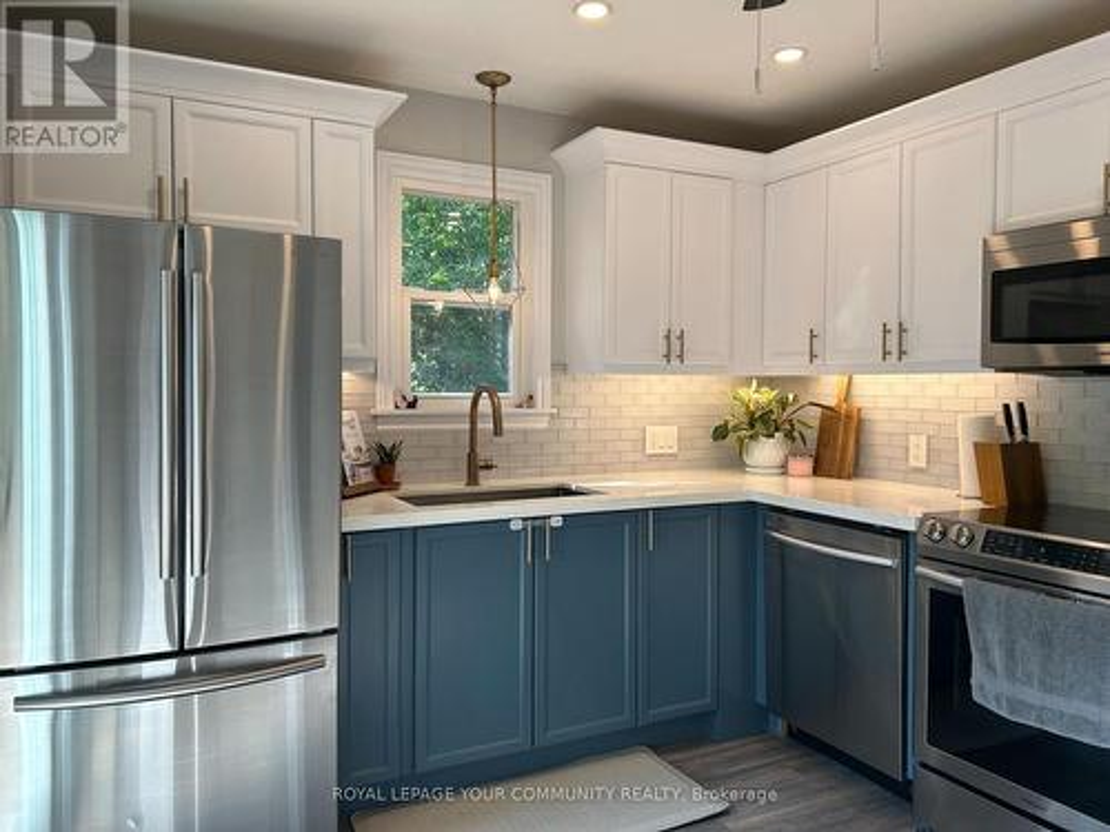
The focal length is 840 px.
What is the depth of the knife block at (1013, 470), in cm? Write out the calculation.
Endpoints: (976, 474), (1043, 474)
True size ~ 21.9 cm
Size in the image = 1043 - 976 = 67 px
Depth = focal length * true size / size in the image = 840 * 21.9 / 67 = 274.6 cm
